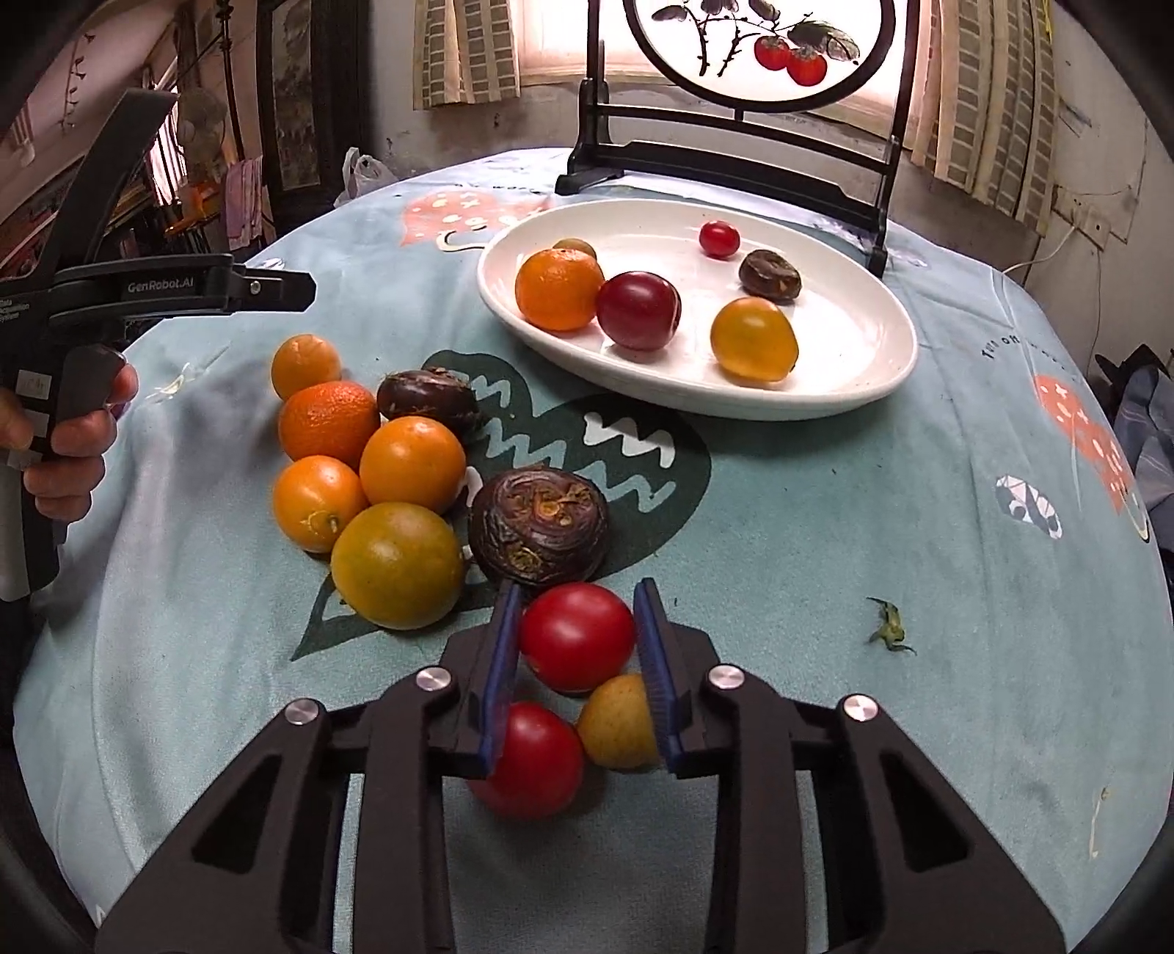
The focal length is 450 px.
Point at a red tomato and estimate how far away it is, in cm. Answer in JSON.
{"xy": [577, 637], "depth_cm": 10.7}
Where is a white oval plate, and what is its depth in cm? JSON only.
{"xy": [843, 344], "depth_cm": 22.2}
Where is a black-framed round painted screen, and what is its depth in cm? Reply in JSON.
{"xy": [734, 158], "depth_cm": 38.2}
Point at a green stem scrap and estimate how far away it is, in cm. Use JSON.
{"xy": [891, 624], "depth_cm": 12.1}
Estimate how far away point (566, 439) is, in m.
0.183
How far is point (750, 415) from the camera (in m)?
0.163
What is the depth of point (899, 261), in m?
0.350
